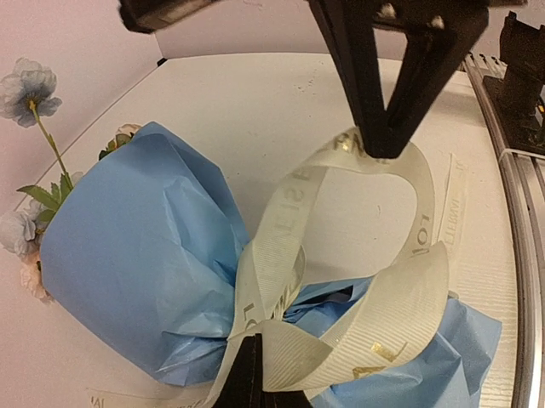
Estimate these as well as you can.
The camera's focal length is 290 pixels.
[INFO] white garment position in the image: not in the image
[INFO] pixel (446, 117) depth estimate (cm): 35
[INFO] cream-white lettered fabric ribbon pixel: (281, 217)
